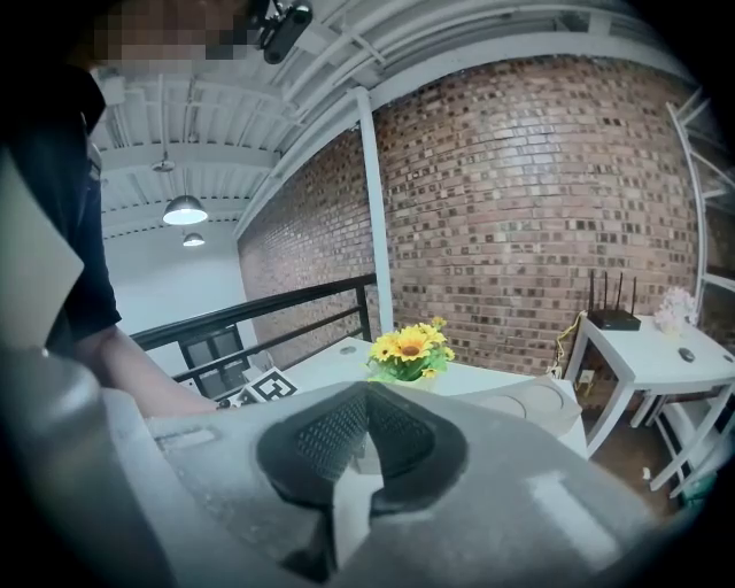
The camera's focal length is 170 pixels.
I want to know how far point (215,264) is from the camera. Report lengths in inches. ~143.4 in
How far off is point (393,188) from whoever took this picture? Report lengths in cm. ~112.4 cm
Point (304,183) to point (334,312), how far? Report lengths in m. ~1.518 m
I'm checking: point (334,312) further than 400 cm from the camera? no
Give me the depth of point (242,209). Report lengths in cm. ~311.0 cm
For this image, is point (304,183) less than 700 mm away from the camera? no
